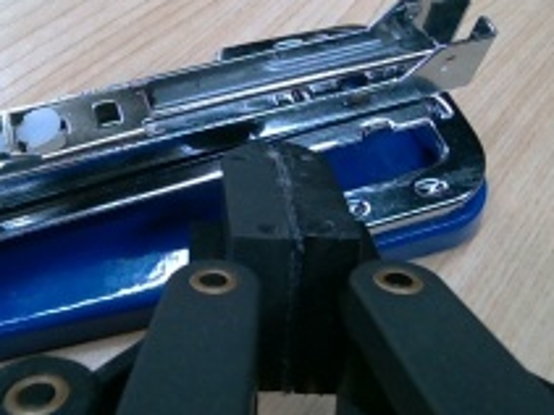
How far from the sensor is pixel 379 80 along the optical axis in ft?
0.370

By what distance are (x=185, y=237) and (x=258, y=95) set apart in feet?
0.099

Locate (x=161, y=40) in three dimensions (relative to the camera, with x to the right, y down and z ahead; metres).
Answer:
(-0.032, -0.046, 0.153)

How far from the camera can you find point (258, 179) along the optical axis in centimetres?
8.3

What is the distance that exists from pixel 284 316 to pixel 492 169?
0.291 feet

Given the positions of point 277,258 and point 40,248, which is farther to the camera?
point 40,248

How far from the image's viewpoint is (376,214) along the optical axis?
0.113m

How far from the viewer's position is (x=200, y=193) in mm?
103

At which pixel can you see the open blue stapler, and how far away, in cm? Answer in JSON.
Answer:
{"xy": [90, 263], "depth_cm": 10.3}

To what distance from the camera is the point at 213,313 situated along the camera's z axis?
62 millimetres

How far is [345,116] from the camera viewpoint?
0.111 m

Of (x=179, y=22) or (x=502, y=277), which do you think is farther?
(x=179, y=22)

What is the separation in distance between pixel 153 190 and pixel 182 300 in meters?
0.041

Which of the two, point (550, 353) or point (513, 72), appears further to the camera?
point (513, 72)

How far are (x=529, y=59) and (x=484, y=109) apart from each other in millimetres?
27

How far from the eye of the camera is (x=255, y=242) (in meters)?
0.071

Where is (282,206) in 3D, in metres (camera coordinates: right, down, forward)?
(0.000, 0.000, 0.077)

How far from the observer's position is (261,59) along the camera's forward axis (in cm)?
10.8
